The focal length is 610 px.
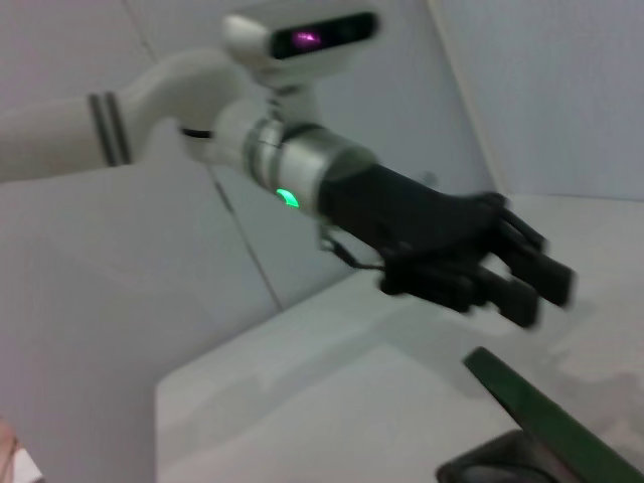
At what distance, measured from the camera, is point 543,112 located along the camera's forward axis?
2.530 ft

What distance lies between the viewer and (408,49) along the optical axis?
88.6 centimetres

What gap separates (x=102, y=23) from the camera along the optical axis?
2.492ft

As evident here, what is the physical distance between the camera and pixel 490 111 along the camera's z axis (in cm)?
88.0

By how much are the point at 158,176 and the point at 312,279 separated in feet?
0.875

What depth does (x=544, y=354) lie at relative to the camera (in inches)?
19.77

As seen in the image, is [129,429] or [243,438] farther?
[129,429]

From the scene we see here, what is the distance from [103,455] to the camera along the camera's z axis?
865 mm

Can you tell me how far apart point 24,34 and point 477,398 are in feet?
2.165

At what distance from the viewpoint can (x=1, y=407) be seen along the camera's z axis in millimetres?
811

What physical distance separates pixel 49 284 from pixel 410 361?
492 mm

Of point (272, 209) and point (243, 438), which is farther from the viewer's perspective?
point (272, 209)

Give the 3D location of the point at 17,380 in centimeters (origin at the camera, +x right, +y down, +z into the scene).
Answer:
(-41.0, 18.2, 81.1)

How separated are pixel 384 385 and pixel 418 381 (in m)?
0.032

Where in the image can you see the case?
[543, 413]

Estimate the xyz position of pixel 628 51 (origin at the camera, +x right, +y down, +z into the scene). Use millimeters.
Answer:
(291, -186, 597)

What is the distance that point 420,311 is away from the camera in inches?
26.94
